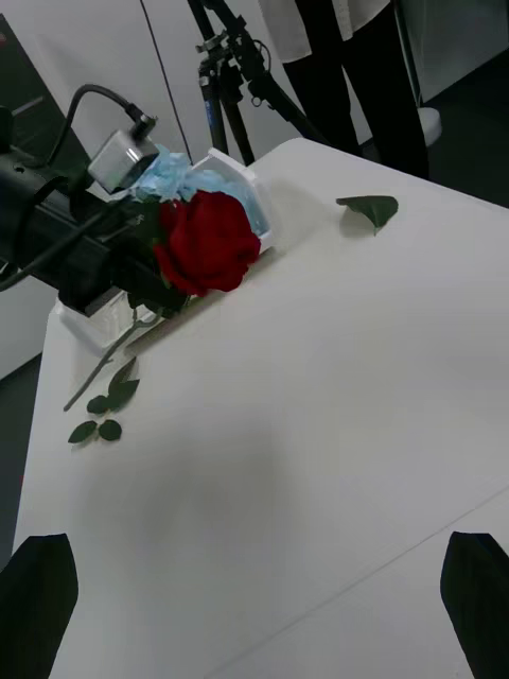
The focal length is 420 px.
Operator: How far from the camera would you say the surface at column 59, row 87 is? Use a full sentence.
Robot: Looking through the camera, the surface at column 59, row 87 is about 1.910 m away.
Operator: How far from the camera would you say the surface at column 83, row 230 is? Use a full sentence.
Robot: Looking through the camera, the surface at column 83, row 230 is about 0.297 m away.
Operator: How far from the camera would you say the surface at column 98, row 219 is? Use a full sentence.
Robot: Looking through the camera, the surface at column 98, row 219 is about 0.306 m away.
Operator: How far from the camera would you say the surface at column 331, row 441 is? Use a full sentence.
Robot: Looking through the camera, the surface at column 331, row 441 is about 0.393 m away.
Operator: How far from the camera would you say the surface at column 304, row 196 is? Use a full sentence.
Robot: Looking through the camera, the surface at column 304, row 196 is about 0.749 m away.
